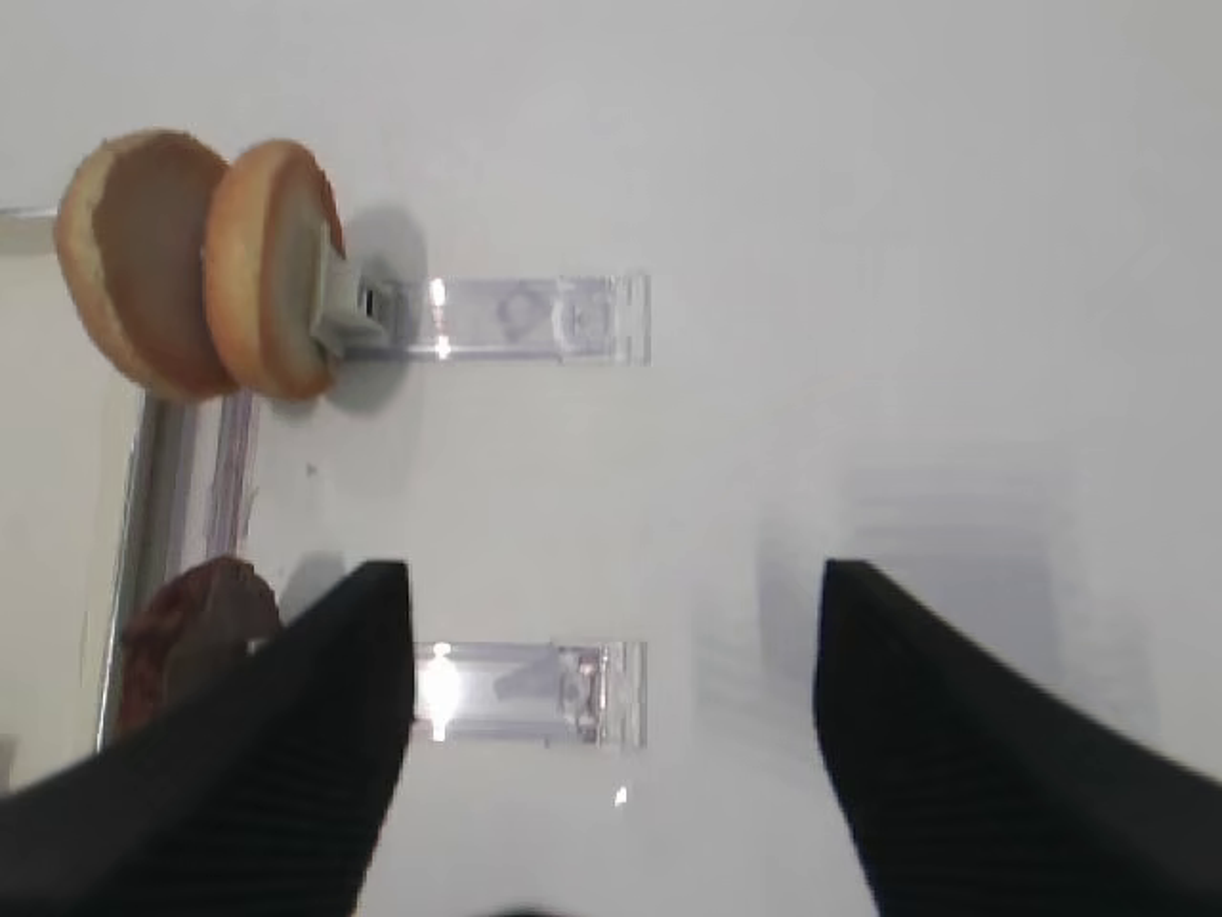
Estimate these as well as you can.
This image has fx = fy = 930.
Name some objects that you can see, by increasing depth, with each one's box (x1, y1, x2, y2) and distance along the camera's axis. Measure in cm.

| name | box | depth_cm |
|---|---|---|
| brown bread bun | [53, 130, 237, 401] | 30.2 |
| brown bread bun | [204, 139, 344, 399] | 30.7 |
| clear plastic strip | [414, 642, 645, 749] | 36.1 |
| clear plastic strip | [349, 273, 651, 365] | 38.8 |
| white tray | [0, 210, 141, 793] | 39.6 |

